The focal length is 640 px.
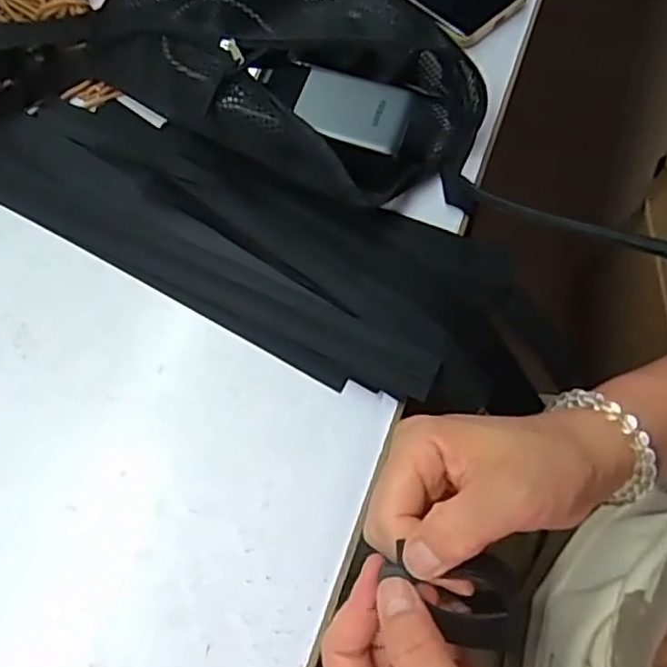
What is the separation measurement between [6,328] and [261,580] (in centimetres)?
22.5

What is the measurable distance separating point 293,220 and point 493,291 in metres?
0.140

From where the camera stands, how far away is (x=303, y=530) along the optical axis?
1.204 ft

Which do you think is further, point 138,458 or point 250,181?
point 250,181

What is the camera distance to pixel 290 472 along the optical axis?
379mm

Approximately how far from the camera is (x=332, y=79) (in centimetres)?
42.9

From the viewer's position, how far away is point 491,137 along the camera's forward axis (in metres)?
0.491

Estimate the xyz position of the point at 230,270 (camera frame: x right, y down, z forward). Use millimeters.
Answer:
(-70, -42, 415)

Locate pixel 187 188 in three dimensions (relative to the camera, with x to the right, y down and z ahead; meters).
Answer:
(-0.105, -0.103, 0.438)

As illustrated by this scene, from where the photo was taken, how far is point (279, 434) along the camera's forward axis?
38.8 centimetres

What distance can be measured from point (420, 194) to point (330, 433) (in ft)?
0.603

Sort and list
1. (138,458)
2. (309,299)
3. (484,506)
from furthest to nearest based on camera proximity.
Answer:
(309,299), (138,458), (484,506)

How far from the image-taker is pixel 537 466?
29.1 cm

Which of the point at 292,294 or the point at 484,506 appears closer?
the point at 484,506

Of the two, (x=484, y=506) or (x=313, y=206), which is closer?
(x=484, y=506)

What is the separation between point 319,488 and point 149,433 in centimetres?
10.6

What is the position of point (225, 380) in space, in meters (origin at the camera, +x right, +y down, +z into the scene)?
(-0.070, 0.029, 0.397)

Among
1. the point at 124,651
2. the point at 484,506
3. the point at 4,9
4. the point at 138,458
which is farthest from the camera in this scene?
the point at 4,9

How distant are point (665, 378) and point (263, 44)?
0.309 m

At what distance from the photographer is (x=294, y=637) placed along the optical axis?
34.3 centimetres

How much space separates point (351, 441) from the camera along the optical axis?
387 mm

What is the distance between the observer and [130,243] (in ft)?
1.374

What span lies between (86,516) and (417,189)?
1.004ft
